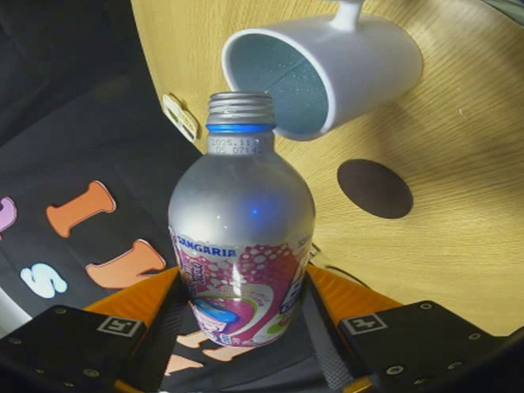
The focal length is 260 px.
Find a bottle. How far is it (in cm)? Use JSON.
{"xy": [240, 205], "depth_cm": 8.9}
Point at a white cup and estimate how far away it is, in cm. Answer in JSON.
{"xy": [335, 63], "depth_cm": 7.6}
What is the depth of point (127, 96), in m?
0.62
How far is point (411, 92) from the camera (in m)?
0.12
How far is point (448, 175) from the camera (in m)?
0.13
